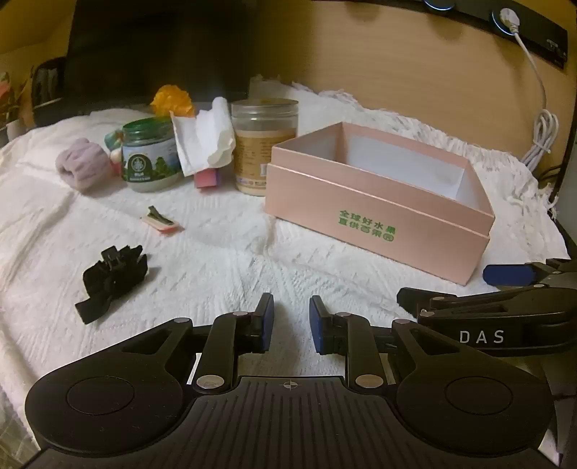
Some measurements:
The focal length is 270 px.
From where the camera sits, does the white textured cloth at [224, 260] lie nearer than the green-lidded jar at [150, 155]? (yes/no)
Yes.
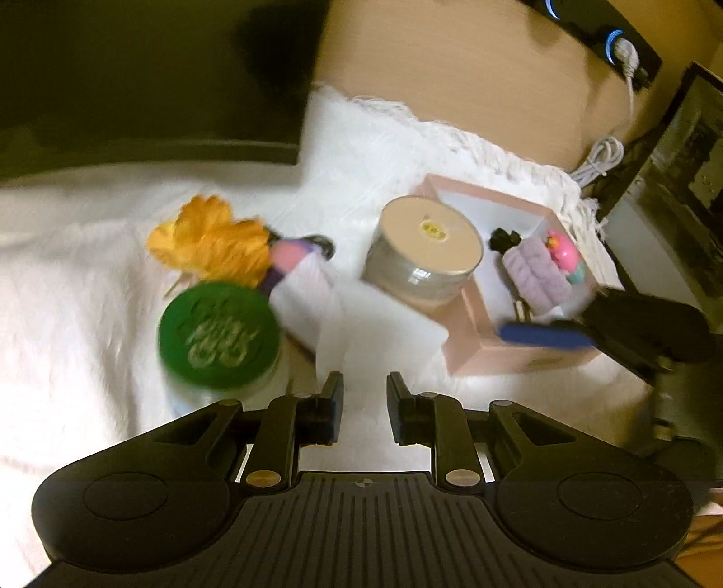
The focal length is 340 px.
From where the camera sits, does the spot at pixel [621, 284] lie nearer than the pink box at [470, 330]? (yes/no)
No.
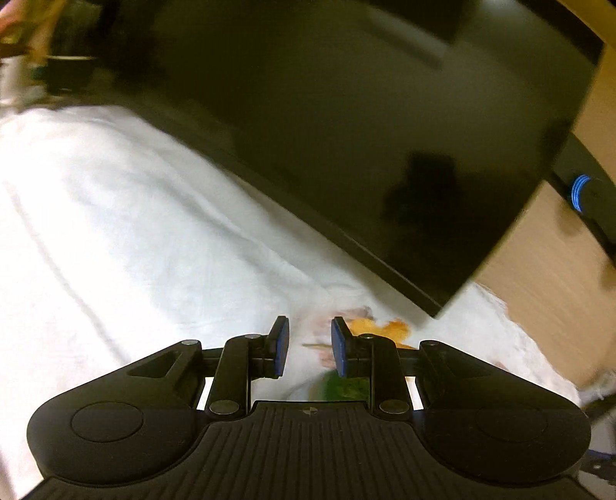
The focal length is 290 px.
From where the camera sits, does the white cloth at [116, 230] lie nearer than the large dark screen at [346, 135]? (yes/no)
Yes.
